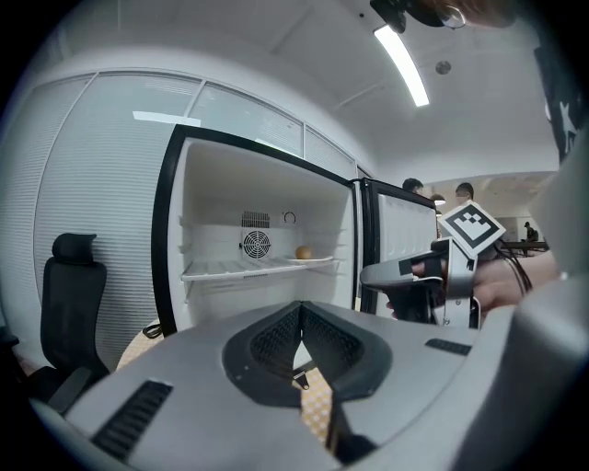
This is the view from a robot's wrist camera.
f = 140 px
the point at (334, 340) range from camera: 70mm
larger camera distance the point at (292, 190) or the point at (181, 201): the point at (292, 190)
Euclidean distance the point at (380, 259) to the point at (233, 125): 1307mm
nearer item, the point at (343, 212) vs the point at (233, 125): the point at (343, 212)
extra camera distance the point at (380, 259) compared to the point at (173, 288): 185mm
